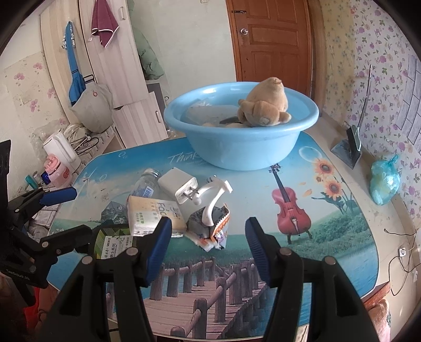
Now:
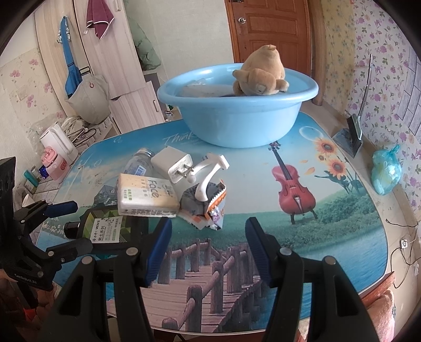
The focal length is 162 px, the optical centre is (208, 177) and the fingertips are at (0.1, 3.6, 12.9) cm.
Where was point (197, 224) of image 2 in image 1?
[204, 247]
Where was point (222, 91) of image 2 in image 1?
[226, 114]
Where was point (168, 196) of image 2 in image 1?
[176, 218]
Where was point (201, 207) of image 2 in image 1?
[207, 230]
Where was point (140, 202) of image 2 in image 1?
[151, 225]
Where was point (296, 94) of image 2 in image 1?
[297, 124]
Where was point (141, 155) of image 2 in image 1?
[148, 176]
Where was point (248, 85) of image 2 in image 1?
[253, 117]
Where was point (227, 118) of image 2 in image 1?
[232, 145]
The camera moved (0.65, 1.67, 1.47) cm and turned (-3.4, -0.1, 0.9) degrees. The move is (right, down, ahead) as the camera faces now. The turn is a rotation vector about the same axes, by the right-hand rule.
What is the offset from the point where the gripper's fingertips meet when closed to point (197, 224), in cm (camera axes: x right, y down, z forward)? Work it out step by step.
Match in image 1: (204, 247)
Lens distortion: too large to triangulate
Estimated depth ≈ 12.3 cm
Right of the camera = (x − centre x) × depth / focal length = (197 − 208) × 12.3 / 162 = -0.8 cm
Down from the camera = (y − centre y) × depth / focal length = (224 − 177) × 12.3 / 162 = 3.6 cm
From the fingertips = (right, down, depth) − fingertips = (-0.8, 3.6, 12.3) − (0.1, 3.6, 12.9) = (-0.9, 0.0, -0.6) cm
If I closed now, would that point be between the fingertips? yes
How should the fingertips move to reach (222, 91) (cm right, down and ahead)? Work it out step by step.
Match in image 1: (226, 114)
Lens distortion: too large to triangulate
Estimated depth ≈ 21.9 cm
Right of the camera ≈ 2.1 cm
Down from the camera ≈ -13.0 cm
From the fingertips = (right, down, depth) − fingertips = (2.1, -13.0, 21.9) − (0.1, 3.6, 12.9) = (2.0, -16.6, 9.0) cm
If I closed now, would that point be between the fingertips? no
